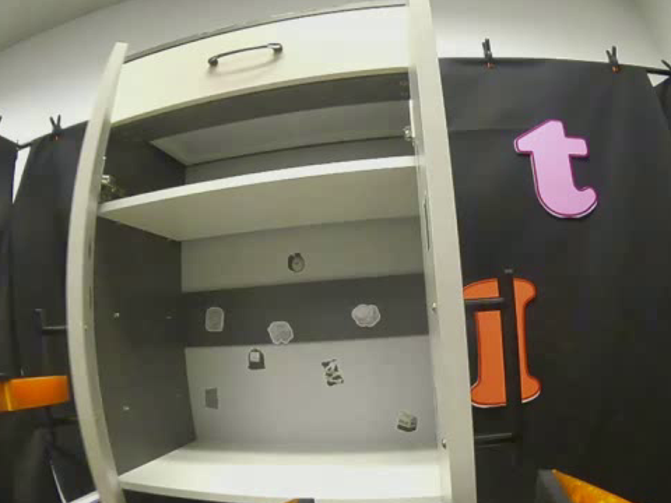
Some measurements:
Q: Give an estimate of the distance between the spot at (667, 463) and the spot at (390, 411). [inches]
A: 14in
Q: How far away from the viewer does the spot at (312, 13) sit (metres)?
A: 0.32m
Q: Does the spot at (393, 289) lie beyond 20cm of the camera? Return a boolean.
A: true
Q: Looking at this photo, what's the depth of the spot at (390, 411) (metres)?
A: 0.38m
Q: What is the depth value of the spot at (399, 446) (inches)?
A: 14in
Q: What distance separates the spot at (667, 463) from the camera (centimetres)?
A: 35cm
